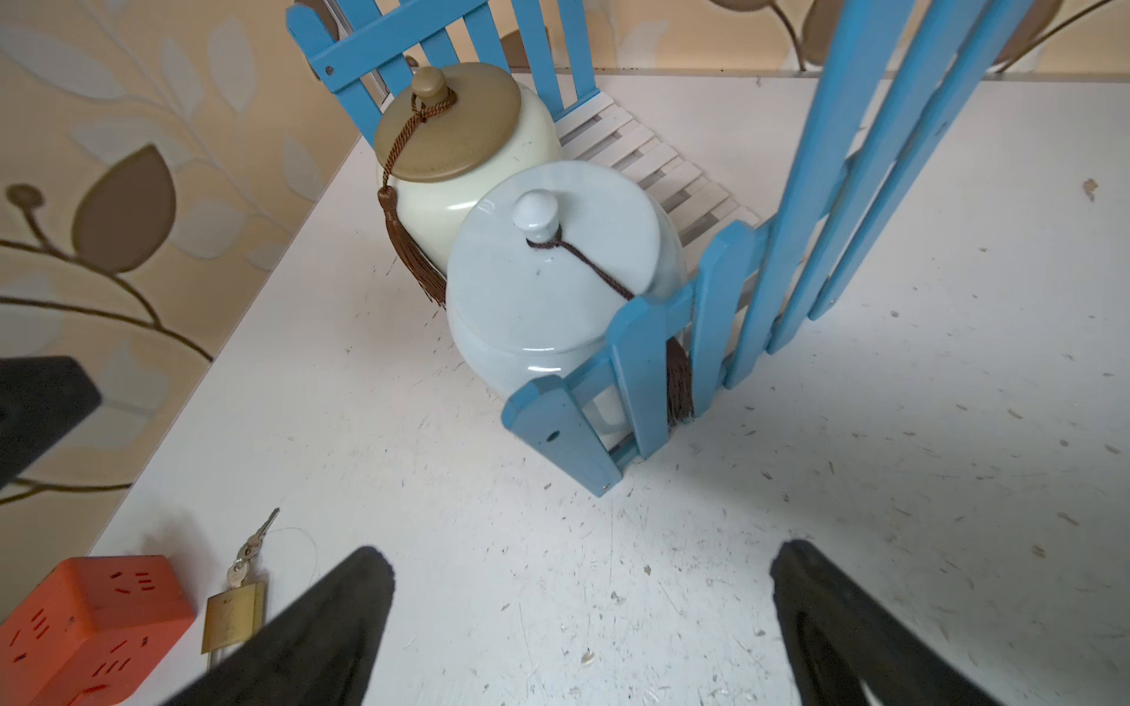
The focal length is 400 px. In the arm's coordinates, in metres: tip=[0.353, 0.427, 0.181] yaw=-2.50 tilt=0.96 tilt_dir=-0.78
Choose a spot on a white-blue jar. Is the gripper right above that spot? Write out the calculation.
White-blue jar: pixel (519, 355)
Spot straight below the gripper: (633, 570)
Gap right in the picture ~ -0.032 m
Gap up in the picture ~ 0.073 m
Picture right, in the arm's axes = (cos(yaw), sin(yaw)) = (cos(-2.50), sin(-2.50)) = (-0.801, -0.598)
Picture up, in the arm's axes = (-sin(yaw), cos(yaw)) = (0.598, -0.801)
Move = gap right * picture right + gap up * picture up = -0.032 * (-0.801, -0.598) + 0.073 * (0.598, -0.801) = (0.069, -0.039) m
Goal = tip + move = (0.353, 0.427) + (0.069, -0.039) = (0.422, 0.388) m
Length of the move = sqrt(0.069**2 + (-0.039)**2) = 0.079 m
Lined up (within 0.02 m)? 0.079 >= 0.02, so no
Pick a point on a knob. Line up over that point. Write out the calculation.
Knob: pixel (536, 216)
Spot straight below the gripper: (633, 570)
Gap right in the picture ~ -0.021 m
Gap up in the picture ~ 0.122 m
Picture right, in the arm's axes = (cos(yaw), sin(yaw)) = (cos(-2.50), sin(-2.50)) = (-0.801, -0.598)
Picture up, in the arm's axes = (-sin(yaw), cos(yaw)) = (0.598, -0.801)
Move = gap right * picture right + gap up * picture up = -0.021 * (-0.801, -0.598) + 0.122 * (0.598, -0.801) = (0.090, -0.085) m
Goal = tip + move = (0.353, 0.427) + (0.090, -0.085) = (0.443, 0.342) m
Length of the move = sqrt(0.090**2 + (-0.085)**2) = 0.124 m
Lined up to begin with (within 0.02 m)? 0.124 >= 0.02, so no
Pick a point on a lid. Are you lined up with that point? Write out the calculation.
Lid: pixel (598, 206)
Spot straight below the gripper: (633, 570)
Gap right in the picture ~ 0.003 m
Gap up in the picture ~ 0.138 m
Picture right, in the arm's axes = (cos(yaw), sin(yaw)) = (cos(-2.50), sin(-2.50)) = (-0.801, -0.598)
Picture up, in the arm's axes = (-sin(yaw), cos(yaw)) = (0.598, -0.801)
Move = gap right * picture right + gap up * picture up = 0.003 * (-0.801, -0.598) + 0.138 * (0.598, -0.801) = (0.080, -0.112) m
Goal = tip + move = (0.353, 0.427) + (0.080, -0.112) = (0.433, 0.315) m
Length of the move = sqrt(0.080**2 + (-0.112)**2) = 0.138 m
Lined up (within 0.02 m)? 0.138 >= 0.02, so no
